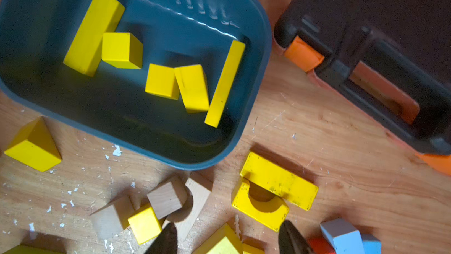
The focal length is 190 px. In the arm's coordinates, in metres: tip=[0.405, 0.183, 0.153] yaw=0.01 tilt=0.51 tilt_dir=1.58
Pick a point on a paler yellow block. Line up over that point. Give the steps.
Paler yellow block: pixel (289, 186)
Going straight down, the gripper lands at: (231, 175)
Offset right in the picture ≈ 0.069 m
Offset up in the picture ≈ -0.009 m
Picture right, in the arm's axes = (cos(yaw), sin(yaw)) = (cos(0.01), sin(0.01)) = (1.000, 0.010)
Picture up, in the arm's axes = (-sin(yaw), cos(yaw)) = (-0.010, 1.000)
Move = offset right × picture right + offset up × picture up = 0.069 × (1.000, 0.010) + (-0.009) × (-0.010, 1.000) = (0.069, -0.008) m
New position = tip + move = (0.405, 0.183) + (0.069, -0.008) = (0.474, 0.175) m
Distance to move = √(0.069² + (-0.008)²) = 0.069 m
Lined up before the move (within 0.02 m)? 0.069 ≥ 0.02, so no
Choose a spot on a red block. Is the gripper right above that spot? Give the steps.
Red block: pixel (319, 244)
Going straight down, the gripper lands at: (231, 175)
Offset right in the picture ≈ 0.104 m
Offset up in the picture ≈ -0.071 m
Picture right, in the arm's axes = (cos(yaw), sin(yaw)) = (cos(0.01), sin(0.01)) = (1.000, 0.010)
Picture up, in the arm's axes = (-sin(yaw), cos(yaw)) = (-0.010, 1.000)
Move = offset right × picture right + offset up × picture up = 0.104 × (1.000, 0.010) + (-0.071) × (-0.010, 1.000) = (0.105, -0.070) m
New position = tip + move = (0.405, 0.183) + (0.105, -0.070) = (0.510, 0.113) m
Distance to move = √(0.105² + (-0.070)²) = 0.126 m
Lined up (within 0.02 m)? 0.126 ≥ 0.02, so no
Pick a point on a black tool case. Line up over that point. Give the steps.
Black tool case: pixel (411, 20)
Going straight down, the gripper lands at: (231, 175)
Offset right in the picture ≈ 0.169 m
Offset up in the picture ≈ 0.148 m
Picture right, in the arm's axes = (cos(yaw), sin(yaw)) = (cos(0.01), sin(0.01)) = (1.000, 0.010)
Picture up, in the arm's axes = (-sin(yaw), cos(yaw)) = (-0.010, 1.000)
Move = offset right × picture right + offset up × picture up = 0.169 × (1.000, 0.010) + 0.148 × (-0.010, 1.000) = (0.168, 0.150) m
New position = tip + move = (0.405, 0.183) + (0.168, 0.150) = (0.573, 0.333) m
Distance to move = √(0.168² + 0.150²) = 0.225 m
Lined up before the move (within 0.02 m)? 0.225 ≥ 0.02, so no
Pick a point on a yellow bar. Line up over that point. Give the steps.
Yellow bar: pixel (234, 56)
Going straight down, the gripper lands at: (231, 175)
Offset right in the picture ≈ 0.002 m
Offset up in the picture ≈ 0.126 m
Picture right, in the arm's axes = (cos(yaw), sin(yaw)) = (cos(0.01), sin(0.01)) = (1.000, 0.010)
Picture up, in the arm's axes = (-sin(yaw), cos(yaw)) = (-0.010, 1.000)
Move = offset right × picture right + offset up × picture up = 0.002 × (1.000, 0.010) + 0.126 × (-0.010, 1.000) = (0.001, 0.126) m
New position = tip + move = (0.405, 0.183) + (0.001, 0.126) = (0.406, 0.309) m
Distance to move = √(0.001² + 0.126²) = 0.126 m
Lined up before the move (within 0.02 m)? 0.126 ≥ 0.02, so no
